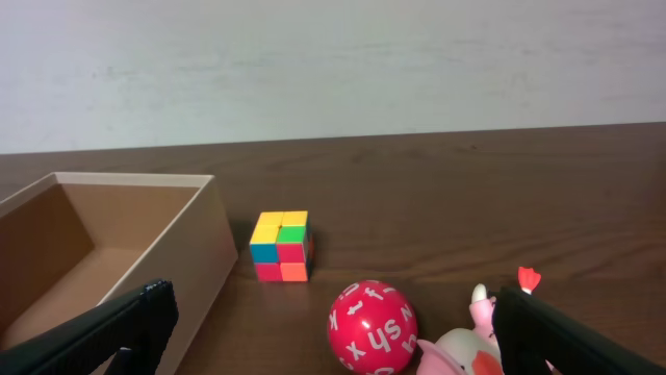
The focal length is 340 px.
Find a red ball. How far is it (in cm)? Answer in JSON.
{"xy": [373, 331], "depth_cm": 21.4}
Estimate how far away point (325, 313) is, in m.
0.296
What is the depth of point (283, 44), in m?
0.539
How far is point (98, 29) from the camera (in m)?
0.544
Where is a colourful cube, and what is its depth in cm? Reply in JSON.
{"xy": [281, 243], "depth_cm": 30.5}
